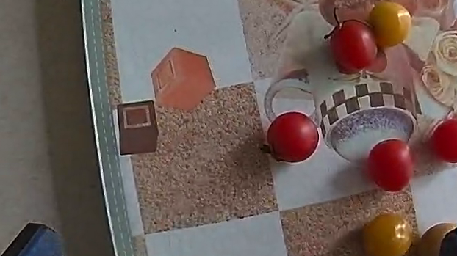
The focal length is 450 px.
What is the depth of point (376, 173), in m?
0.200
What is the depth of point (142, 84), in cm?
22.4
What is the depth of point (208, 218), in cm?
21.1
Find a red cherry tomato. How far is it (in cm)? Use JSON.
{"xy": [391, 164], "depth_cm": 19.6}
